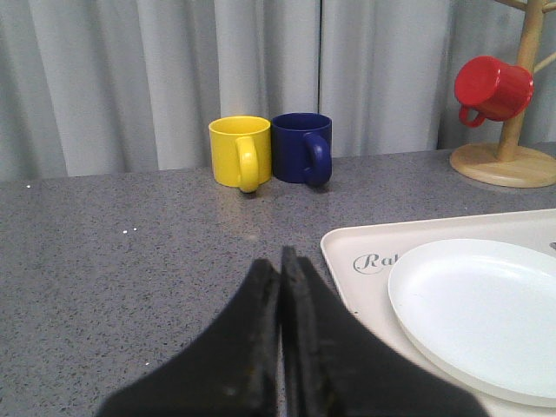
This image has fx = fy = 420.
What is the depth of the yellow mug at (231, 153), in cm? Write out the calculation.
Actual span ≈ 8.4 cm
Edges: (211, 155), (270, 152)
Apparent span = √((270 - 211)² + (155 - 152)²) = 59 px
Depth = focal length · actual span / apparent span = 420 · 8.4 / 59 = 59.8 cm
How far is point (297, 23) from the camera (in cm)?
60.3
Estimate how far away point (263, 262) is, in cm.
11.4
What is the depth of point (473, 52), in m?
0.666
